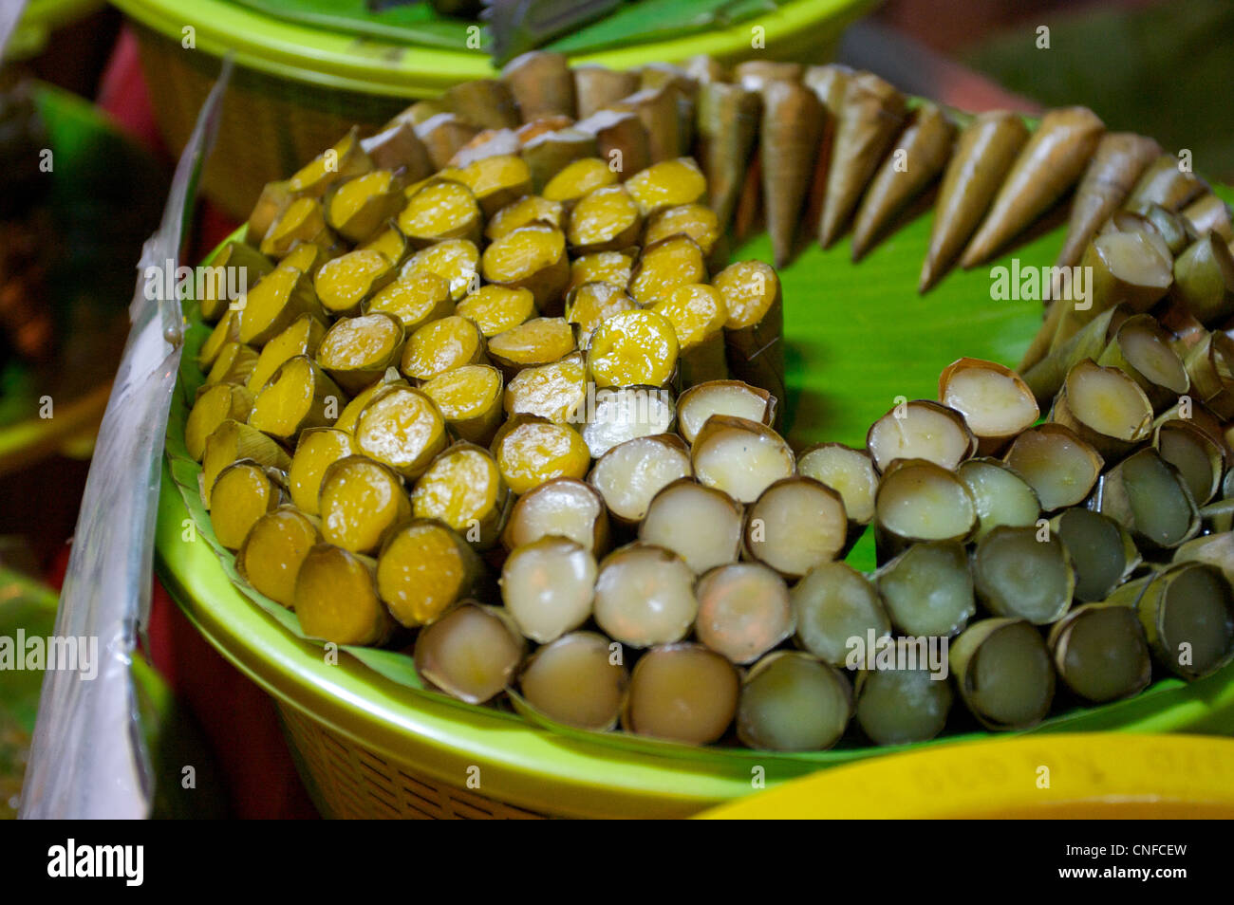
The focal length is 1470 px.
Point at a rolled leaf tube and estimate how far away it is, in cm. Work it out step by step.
Position in the image: (970, 186)
Opposite edges: (921, 291), (1006, 111)
Size in pixels = sqrt((1006 - 921)^2 + (291 - 111)^2) = 199 px
Real size ≈ 10.5 cm
Depth = focal length * real size / size in pixels = 1470 * 10.5 / 199 = 77.6 cm
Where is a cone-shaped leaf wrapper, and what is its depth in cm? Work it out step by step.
Position in the image: (789, 158)
Opposite edges: (778, 267), (794, 82)
Size in pixels = sqrt((794 - 778)^2 + (267 - 82)^2) = 186 px
Real size ≈ 10.0 cm
Depth = focal length * real size / size in pixels = 1470 * 10.0 / 186 = 79.0 cm
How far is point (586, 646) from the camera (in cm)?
54.5
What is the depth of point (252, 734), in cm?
74.4
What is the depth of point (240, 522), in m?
0.601
